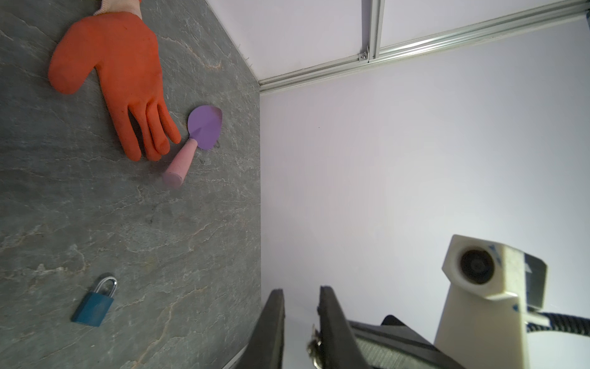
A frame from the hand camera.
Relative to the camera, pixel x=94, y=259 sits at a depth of 0.226 meters.
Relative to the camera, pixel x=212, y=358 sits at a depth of 0.376 meters.
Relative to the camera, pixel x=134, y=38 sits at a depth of 0.264 meters.
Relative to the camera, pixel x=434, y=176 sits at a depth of 0.588 meters.
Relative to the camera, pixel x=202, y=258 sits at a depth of 0.379 meters.
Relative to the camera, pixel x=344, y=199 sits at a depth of 0.636 meters.
